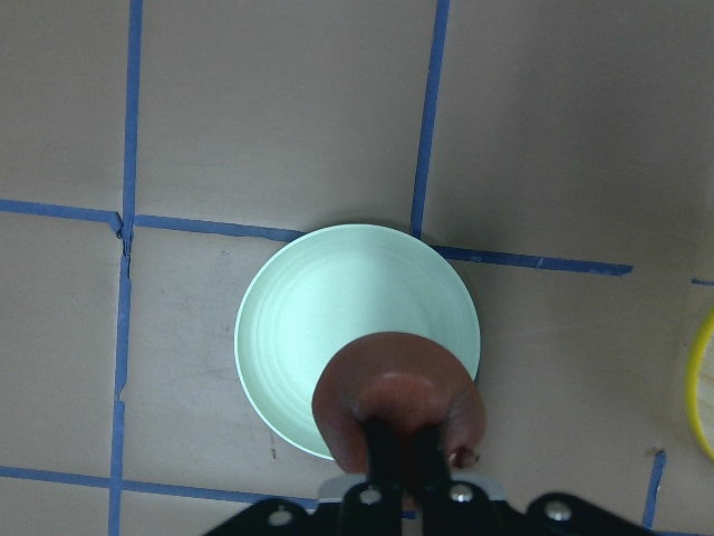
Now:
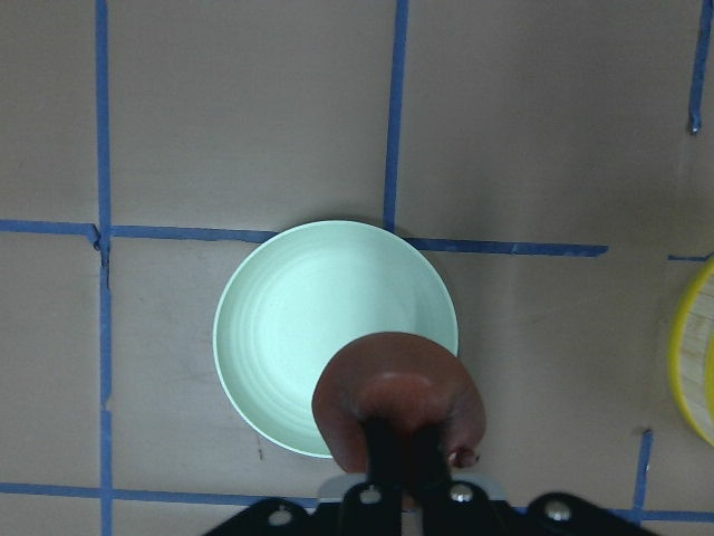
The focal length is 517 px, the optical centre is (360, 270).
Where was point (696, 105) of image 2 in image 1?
out of view
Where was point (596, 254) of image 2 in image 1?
[621, 273]
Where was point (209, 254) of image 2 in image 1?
[233, 249]
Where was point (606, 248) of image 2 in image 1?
[631, 268]
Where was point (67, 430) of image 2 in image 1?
[79, 418]
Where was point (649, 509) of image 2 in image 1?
[658, 530]
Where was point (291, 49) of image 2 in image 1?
[329, 48]
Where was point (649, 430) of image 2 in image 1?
[663, 451]
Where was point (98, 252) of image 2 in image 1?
[120, 241]
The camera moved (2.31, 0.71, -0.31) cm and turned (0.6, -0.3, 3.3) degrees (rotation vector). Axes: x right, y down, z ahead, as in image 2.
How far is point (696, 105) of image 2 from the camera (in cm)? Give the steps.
In image 1: out of view, so can't triangulate
Estimated depth ≈ 42.2 cm
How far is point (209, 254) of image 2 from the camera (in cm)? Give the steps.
In image 1: (233, 249)
Lens distortion: small
With the camera's turn undone = (233, 249) rotated by (-0.6, 0.3, -3.3) degrees = (235, 262)
Shift in x = 235 - 209 = 26 px
Pixels from centre = 235 - 360 = -125 px
Depth = (focal length × move right - pixels from centre × move ahead) / shift = (517 × 2.31 - (-125) × (-0.31)) / 26 = (1194.27 - 38.75) / 26 = 1155.52 / 26 = 44.4 cm
